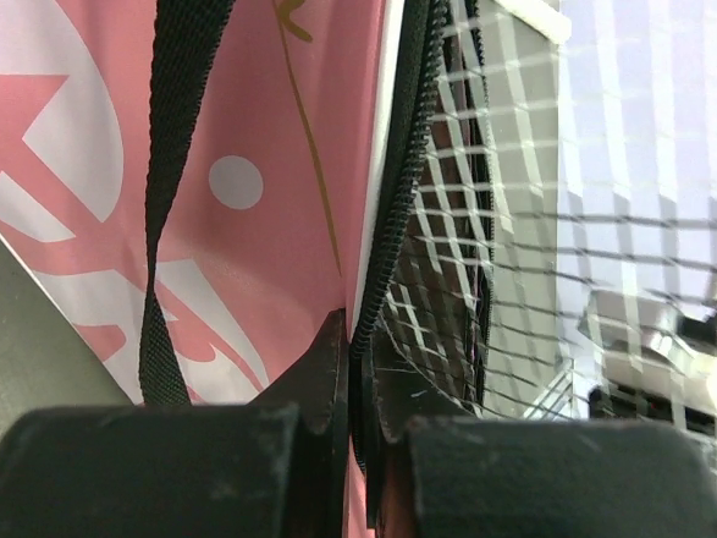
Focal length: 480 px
Relative to the camera, point [711, 34] sits at a depth of 55.9cm.
The extra depth of point [651, 399] over point [491, 478] is 20.8cm.
In this image, the depth of point [402, 121] is roughly 9.8cm.
The distance separating point [402, 121] and point [192, 327] is roughly 17.1cm.
The camera is separated from point [192, 327] by 23.1cm.
Point [540, 23] sits 53.4cm from the camera.
From the viewpoint of this photo, point [375, 373] is 9.5cm away.
